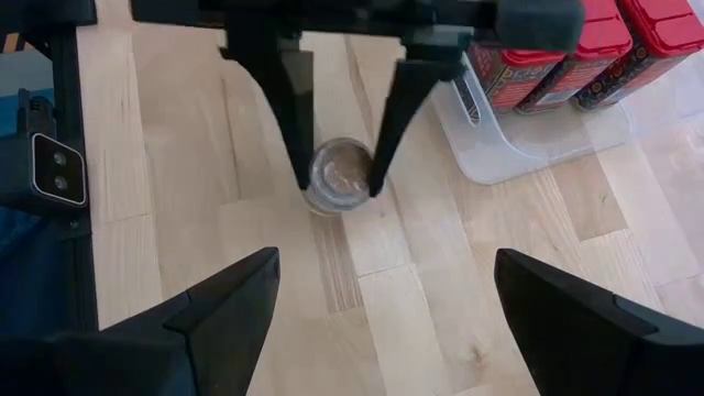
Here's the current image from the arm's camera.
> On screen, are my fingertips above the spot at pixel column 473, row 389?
Yes.
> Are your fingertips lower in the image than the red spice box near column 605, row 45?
Yes.
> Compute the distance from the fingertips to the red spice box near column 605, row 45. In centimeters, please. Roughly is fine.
24 centimetres.
